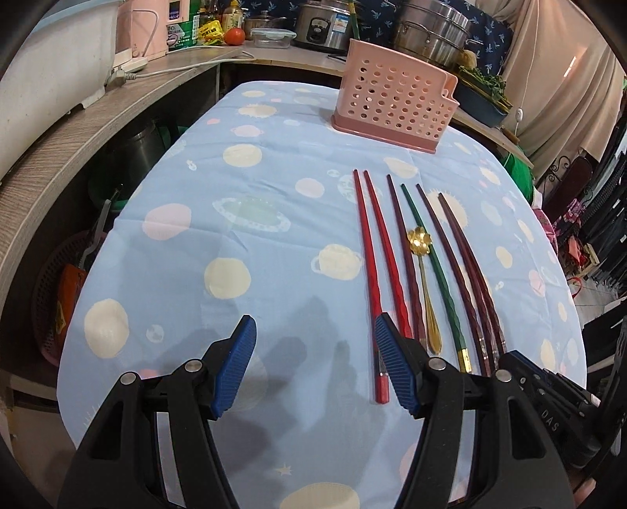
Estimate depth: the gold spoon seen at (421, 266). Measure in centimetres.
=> 20.6 cm
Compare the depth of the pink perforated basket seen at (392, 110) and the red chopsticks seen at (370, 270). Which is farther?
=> the pink perforated basket
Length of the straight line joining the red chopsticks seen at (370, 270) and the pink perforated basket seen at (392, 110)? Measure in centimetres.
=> 25.3 cm
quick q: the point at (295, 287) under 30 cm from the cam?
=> yes
